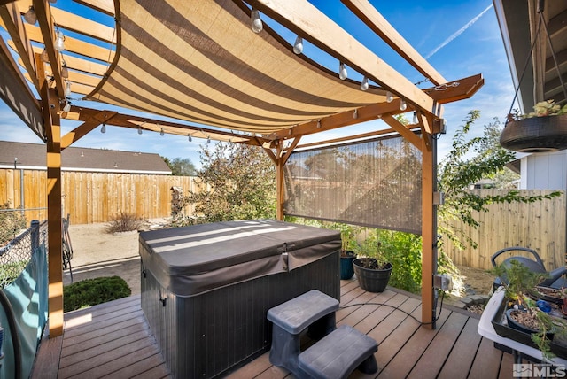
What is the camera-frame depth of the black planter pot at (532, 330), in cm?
140.2
